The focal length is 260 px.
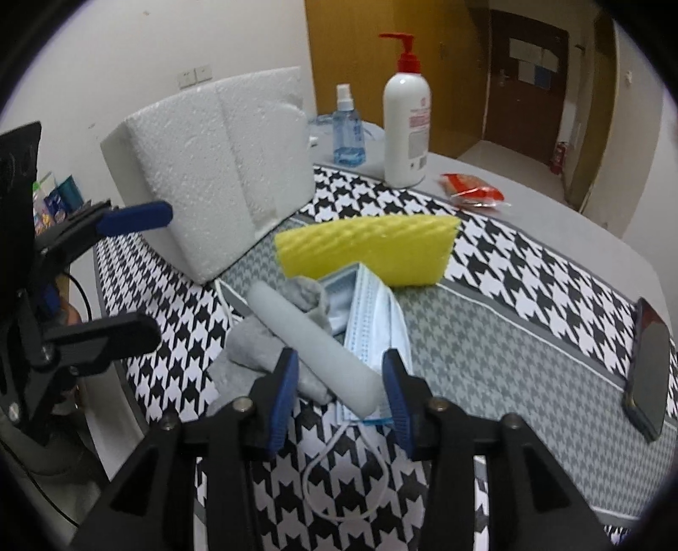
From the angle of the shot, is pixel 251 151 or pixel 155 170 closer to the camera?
pixel 155 170

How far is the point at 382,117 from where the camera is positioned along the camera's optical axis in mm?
1200

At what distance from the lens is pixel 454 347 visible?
16.0 centimetres

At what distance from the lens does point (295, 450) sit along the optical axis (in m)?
0.125

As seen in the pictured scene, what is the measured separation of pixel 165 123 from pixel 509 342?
284mm

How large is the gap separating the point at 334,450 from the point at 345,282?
0.330 ft

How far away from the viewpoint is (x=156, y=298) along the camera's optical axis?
0.213 meters

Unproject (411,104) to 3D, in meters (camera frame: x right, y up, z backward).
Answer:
(0.077, 0.199, -0.221)

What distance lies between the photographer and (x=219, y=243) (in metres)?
0.207

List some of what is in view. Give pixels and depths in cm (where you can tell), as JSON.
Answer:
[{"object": "pleated blue face mask", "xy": [377, 322], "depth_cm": 14.8}, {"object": "black phone", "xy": [648, 360]}, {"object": "smooth pale foam cylinder", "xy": [314, 339], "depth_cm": 13.7}, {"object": "ridged yellow sponge", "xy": [373, 250], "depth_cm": 15.2}]

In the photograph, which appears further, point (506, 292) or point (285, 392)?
point (506, 292)

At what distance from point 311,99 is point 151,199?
5.406 feet

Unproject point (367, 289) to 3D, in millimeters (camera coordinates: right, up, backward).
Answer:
(17, -1, -154)

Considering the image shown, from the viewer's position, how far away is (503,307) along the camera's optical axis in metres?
0.176

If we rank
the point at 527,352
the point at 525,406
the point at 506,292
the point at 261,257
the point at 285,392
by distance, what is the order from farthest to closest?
the point at 261,257 → the point at 506,292 → the point at 527,352 → the point at 525,406 → the point at 285,392

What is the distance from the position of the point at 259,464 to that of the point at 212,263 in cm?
16.6

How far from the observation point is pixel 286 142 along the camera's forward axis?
8.73 inches

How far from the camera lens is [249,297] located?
165 mm
